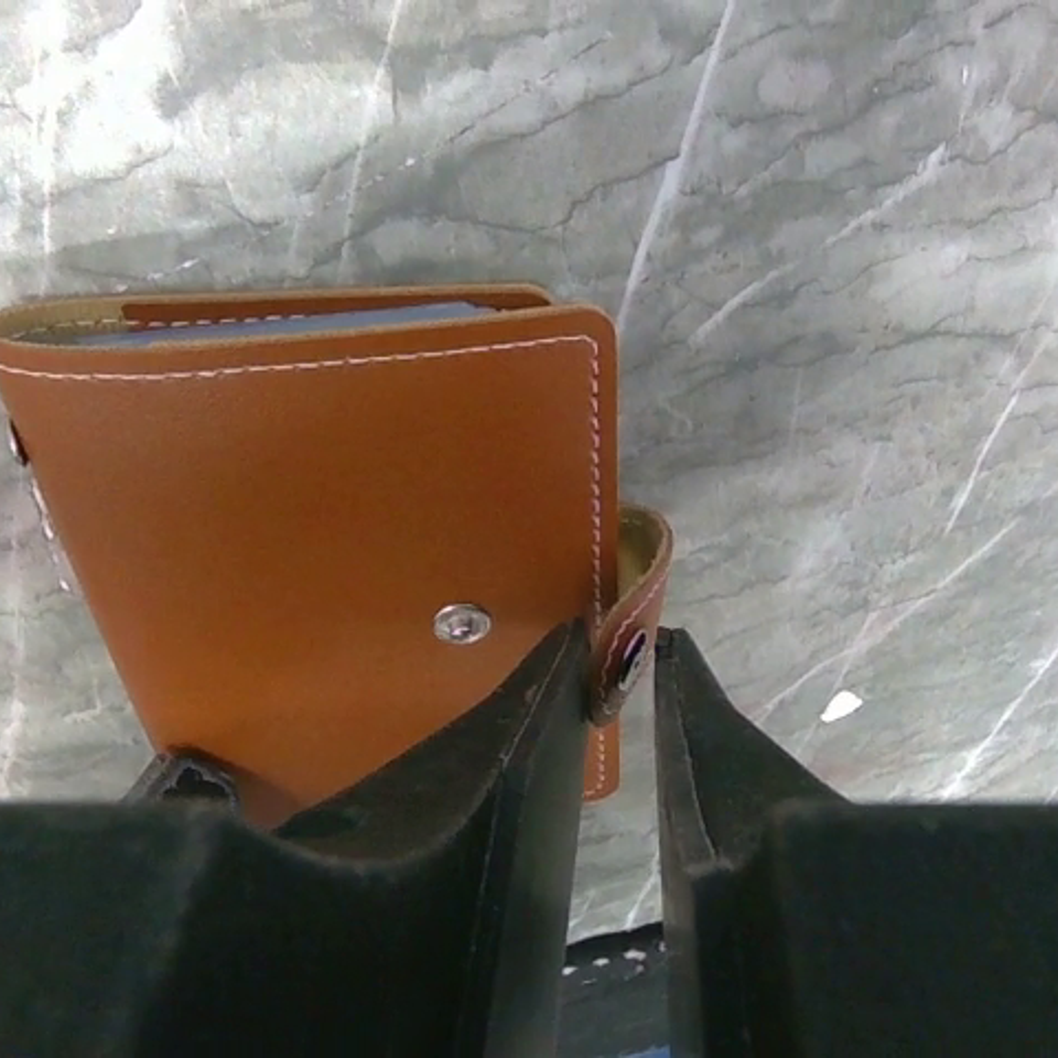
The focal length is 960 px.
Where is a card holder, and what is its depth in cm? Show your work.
Position in the image: (329, 490)
Endpoints: (73, 569), (662, 521)
Apparent span = √((662 − 73)² + (569 − 521)²) = 591 px
Real span ≈ 8.7 cm
Depth = focal length × real span / apparent span = 960 × 8.7 / 591 = 14.1 cm
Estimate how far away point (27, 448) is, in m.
0.121
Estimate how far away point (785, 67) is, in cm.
12.9
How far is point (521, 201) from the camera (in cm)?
13.2
